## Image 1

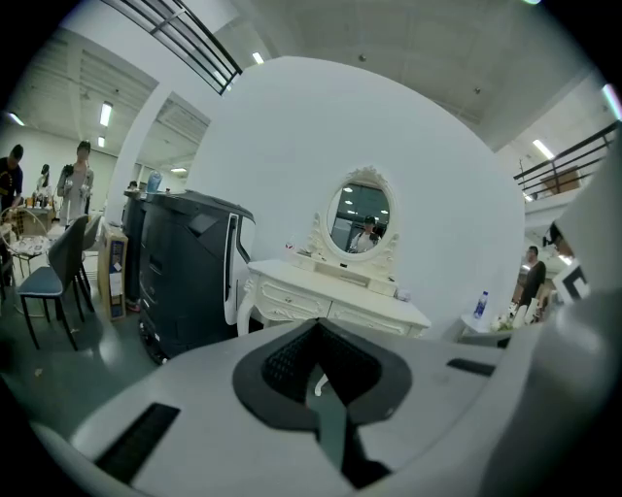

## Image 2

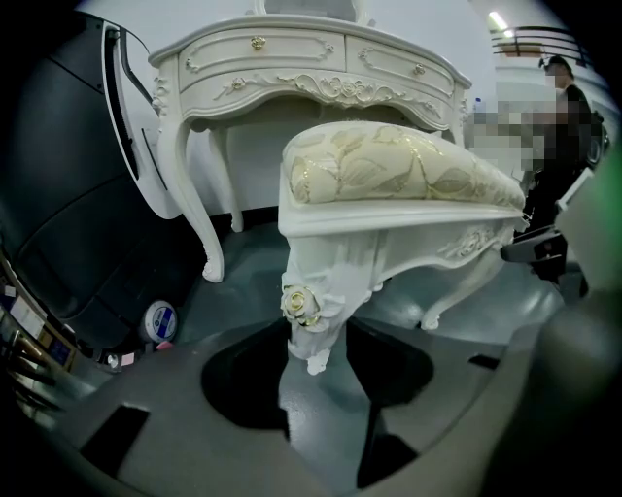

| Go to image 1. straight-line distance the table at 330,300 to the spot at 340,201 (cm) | 73 |
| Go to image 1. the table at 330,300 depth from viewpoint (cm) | 66 |
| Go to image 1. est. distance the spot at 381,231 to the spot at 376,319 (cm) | 63 |
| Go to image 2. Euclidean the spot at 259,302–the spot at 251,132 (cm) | 74 |
